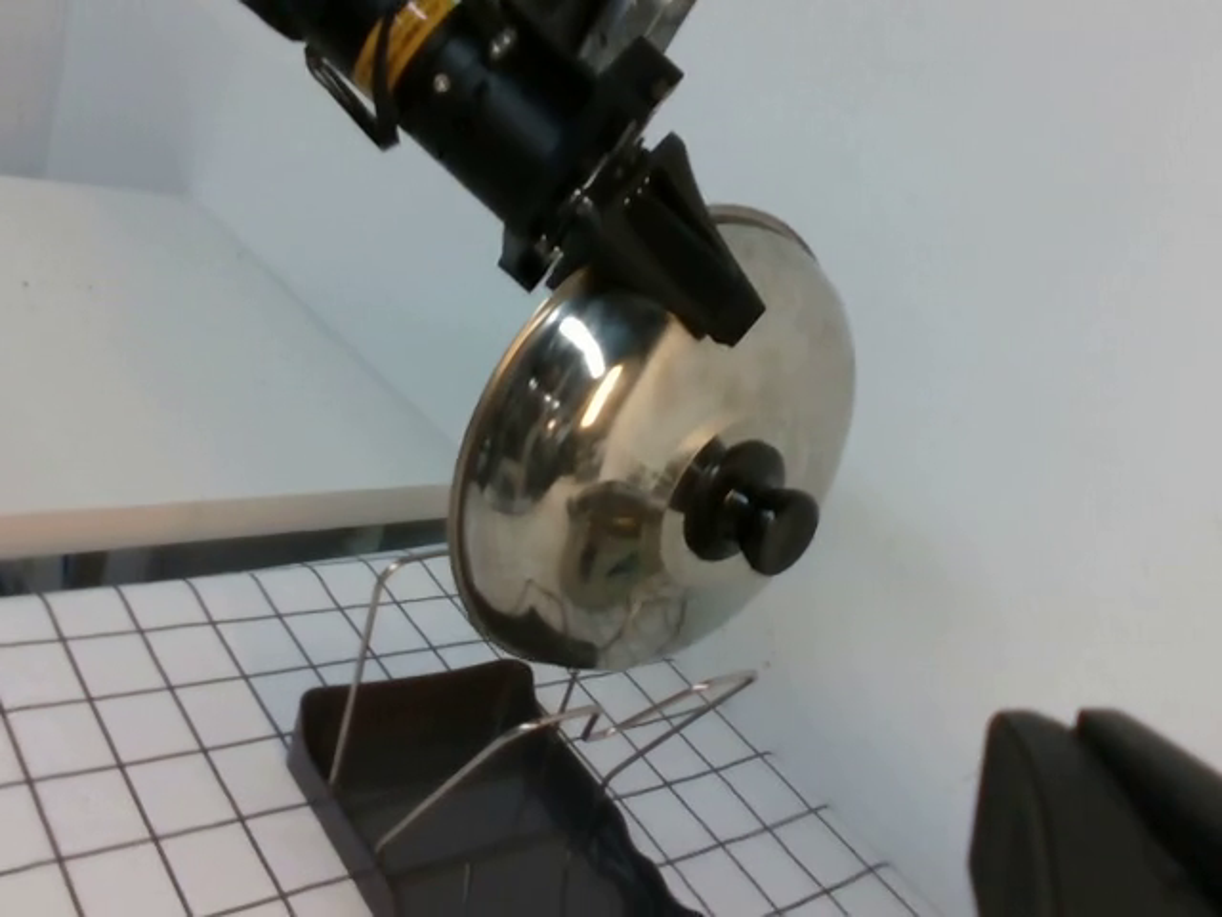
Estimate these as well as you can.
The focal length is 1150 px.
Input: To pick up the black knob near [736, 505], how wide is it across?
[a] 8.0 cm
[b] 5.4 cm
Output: b
